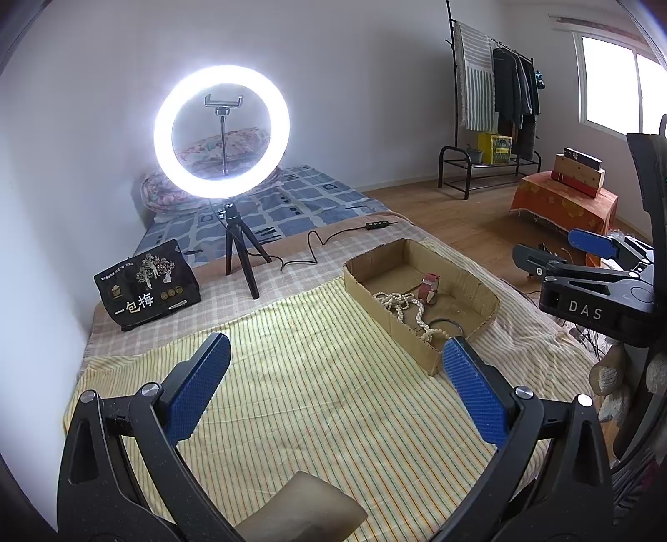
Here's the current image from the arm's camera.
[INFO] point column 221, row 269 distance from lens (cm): 62.1
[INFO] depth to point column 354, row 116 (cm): 164.9
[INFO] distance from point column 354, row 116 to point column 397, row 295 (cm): 163.9
